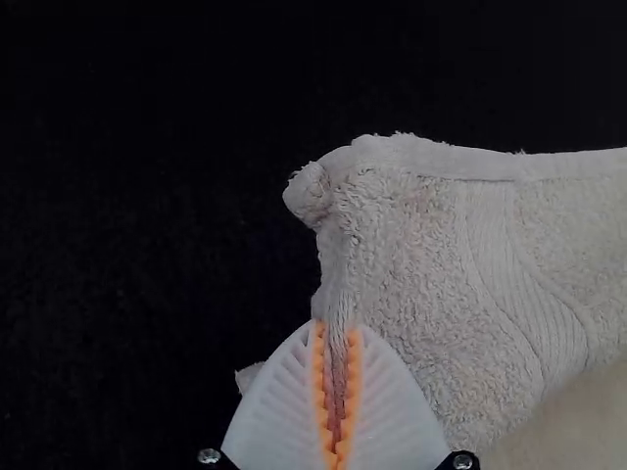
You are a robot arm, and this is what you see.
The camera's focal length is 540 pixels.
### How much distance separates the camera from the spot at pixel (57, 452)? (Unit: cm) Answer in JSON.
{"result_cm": 15.1}

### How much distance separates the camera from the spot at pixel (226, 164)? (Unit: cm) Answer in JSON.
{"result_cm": 22.0}

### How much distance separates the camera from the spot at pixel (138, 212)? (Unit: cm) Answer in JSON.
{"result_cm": 19.9}

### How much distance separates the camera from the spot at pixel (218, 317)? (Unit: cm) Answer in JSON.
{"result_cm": 19.1}

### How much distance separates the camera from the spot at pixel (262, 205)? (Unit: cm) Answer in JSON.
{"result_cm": 21.6}

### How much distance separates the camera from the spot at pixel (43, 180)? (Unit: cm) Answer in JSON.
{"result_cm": 19.3}

